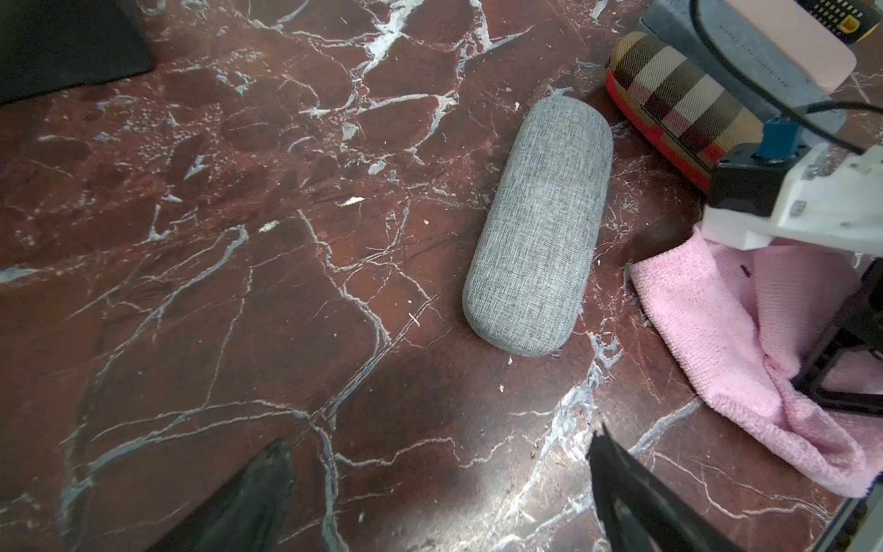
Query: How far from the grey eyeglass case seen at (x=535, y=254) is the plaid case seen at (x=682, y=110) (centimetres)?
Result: 15.6 centimetres.
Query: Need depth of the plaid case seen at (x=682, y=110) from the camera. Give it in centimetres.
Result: 21.0 centimetres.
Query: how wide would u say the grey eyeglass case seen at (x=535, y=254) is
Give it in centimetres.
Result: 6.1 centimetres.
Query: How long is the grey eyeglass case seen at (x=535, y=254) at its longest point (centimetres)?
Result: 15.8 centimetres.
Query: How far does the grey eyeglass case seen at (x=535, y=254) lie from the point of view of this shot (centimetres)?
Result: 16.3 centimetres.
